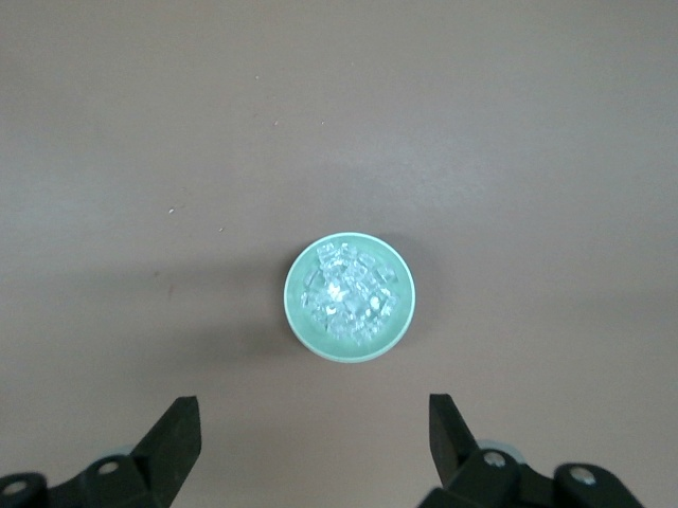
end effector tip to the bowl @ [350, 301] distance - 28.7 cm
